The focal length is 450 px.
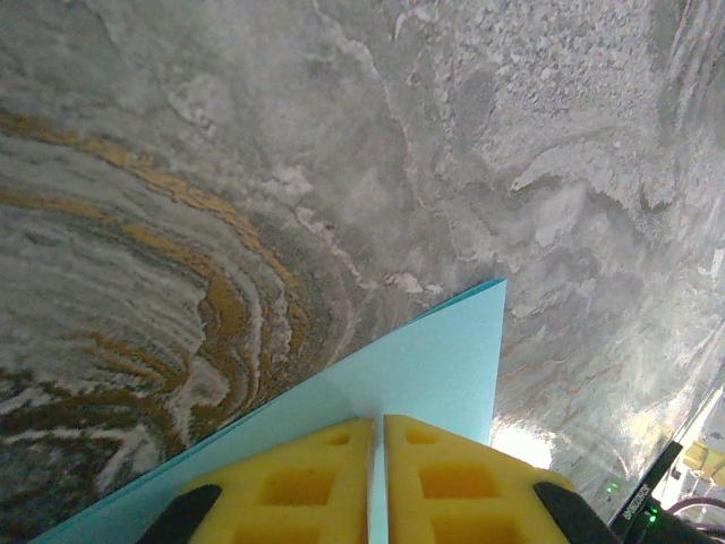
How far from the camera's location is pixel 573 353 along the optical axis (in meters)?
0.159

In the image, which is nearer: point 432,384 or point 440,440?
point 440,440

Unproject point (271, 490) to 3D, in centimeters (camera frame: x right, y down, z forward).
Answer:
(-1.5, 3.4, 6.8)

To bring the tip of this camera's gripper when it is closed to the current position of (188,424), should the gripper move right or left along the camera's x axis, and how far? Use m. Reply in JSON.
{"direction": "left", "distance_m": 0.027}

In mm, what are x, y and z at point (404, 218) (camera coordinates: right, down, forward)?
(7, -10, 79)

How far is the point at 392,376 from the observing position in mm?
92

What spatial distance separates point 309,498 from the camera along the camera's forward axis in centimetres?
7.2

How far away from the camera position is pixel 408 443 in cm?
7.6

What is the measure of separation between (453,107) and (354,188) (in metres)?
0.025

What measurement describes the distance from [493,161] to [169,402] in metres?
0.073

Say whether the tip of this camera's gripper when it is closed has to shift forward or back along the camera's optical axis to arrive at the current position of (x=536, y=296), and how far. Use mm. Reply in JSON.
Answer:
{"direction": "forward", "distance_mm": 31}

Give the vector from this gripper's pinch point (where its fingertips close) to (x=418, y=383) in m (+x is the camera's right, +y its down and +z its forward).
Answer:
(0.010, -0.010, 0.006)

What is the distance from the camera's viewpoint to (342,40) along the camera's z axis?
0.195ft

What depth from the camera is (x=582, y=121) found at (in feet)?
0.358

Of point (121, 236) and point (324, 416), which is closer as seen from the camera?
point (121, 236)

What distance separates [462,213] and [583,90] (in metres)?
0.048

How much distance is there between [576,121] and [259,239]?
0.282 feet

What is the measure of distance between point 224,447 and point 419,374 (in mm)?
45

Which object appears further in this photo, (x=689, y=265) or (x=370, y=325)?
(x=689, y=265)

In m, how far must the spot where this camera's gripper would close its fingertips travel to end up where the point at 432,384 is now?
0.019

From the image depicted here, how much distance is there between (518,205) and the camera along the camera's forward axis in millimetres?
102

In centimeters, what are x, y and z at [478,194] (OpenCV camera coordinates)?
(2.3, -1.6, 9.1)

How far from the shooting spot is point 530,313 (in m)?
0.125

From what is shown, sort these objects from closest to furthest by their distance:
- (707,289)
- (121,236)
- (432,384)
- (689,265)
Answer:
(121,236) → (432,384) → (689,265) → (707,289)

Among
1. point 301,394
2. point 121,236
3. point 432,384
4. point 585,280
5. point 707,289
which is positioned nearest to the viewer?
point 121,236

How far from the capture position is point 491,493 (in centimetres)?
6.6
